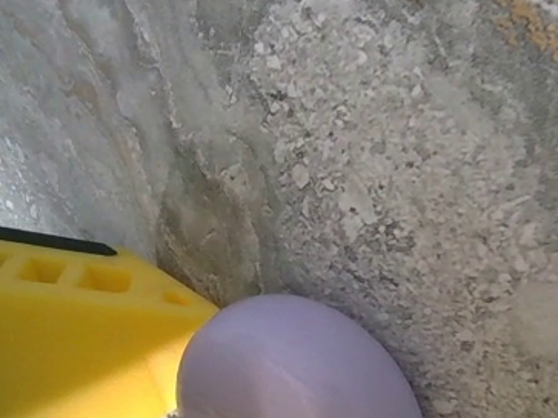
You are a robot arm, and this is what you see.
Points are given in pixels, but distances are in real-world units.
Next, the distance between the point at (159, 243) and the point at (83, 283). Round it.
Answer:
0.02m.
Let me know the depth of the point at (59, 214). Round it.
Answer:
0.18m.
how far the point at (398, 317) from the point at (182, 314)
Round it.
Answer:
0.05m.
Check which of the point at (398, 317) and the point at (212, 232) is farther from the camera.
Answer:
The point at (212, 232).
The point at (83, 283) is how far from the camera? Round it.
Answer:
0.13m.
How far is the point at (403, 235) away from the point at (212, 232)? Round it.
Answer:
0.05m.
